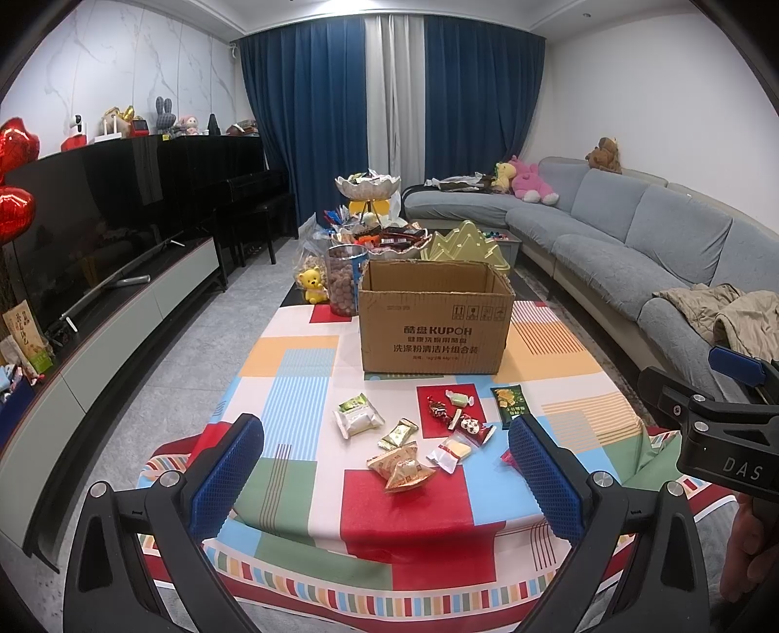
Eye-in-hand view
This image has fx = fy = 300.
<question>Quick one: is the open cardboard box at column 436, row 322 under 30 centimeters wide?</question>
<answer>yes</answer>
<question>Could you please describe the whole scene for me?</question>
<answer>This is a living room with a table covered by a colourful patchwork-style cloth, on which a cardboard box and several wrapped snacks are sitting. A long grey sofa with plush toys runs along the right, and a large black television stands above a low cabinet on the left. Dark blue curtains hang at the far end of the room.</answer>
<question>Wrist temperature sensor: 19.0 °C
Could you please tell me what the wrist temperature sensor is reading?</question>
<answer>It reads 19.0 °C.</answer>
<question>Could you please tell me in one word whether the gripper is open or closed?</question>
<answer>Open</answer>
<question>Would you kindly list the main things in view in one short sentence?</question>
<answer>There is a cardboard box, some wrapped snacks, a patterned tablecloth, a sofa, plush toys, curtains and a television.</answer>
